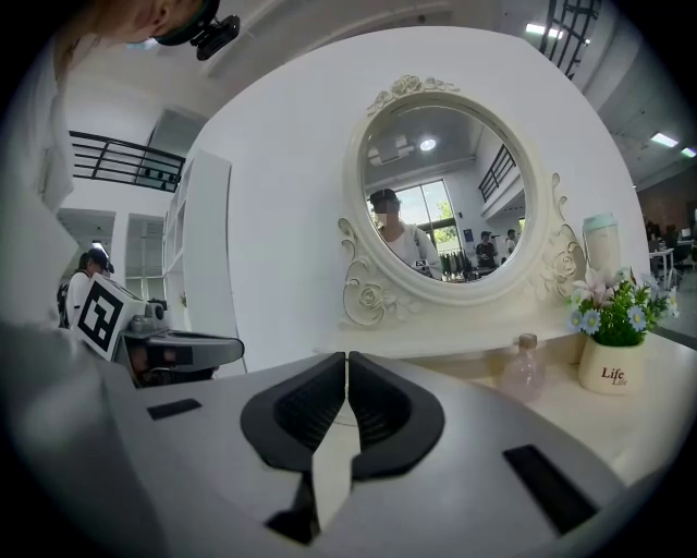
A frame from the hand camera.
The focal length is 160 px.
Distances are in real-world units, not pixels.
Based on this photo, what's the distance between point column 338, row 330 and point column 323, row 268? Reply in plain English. My estimate is 0.198 m.
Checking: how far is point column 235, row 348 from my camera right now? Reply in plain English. Roughly 0.151 m from the viewpoint.
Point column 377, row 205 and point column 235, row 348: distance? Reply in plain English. Straight line: 0.437 m.
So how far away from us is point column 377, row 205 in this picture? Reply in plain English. About 0.429 m.
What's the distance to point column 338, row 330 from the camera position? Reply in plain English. About 0.467 m.
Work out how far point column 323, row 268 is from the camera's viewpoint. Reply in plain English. Close to 0.522 m.
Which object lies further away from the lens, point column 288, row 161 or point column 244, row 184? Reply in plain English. Point column 244, row 184, I'd say.
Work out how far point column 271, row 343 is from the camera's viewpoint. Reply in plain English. 0.663 m.
